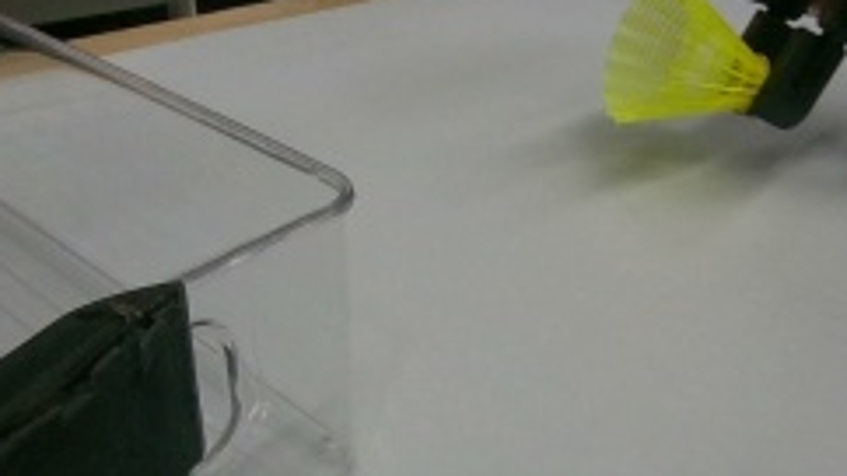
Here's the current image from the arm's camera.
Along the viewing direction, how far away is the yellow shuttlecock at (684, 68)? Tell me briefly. I'd say 316 millimeters.
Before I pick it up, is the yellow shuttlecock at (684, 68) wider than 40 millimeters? Yes
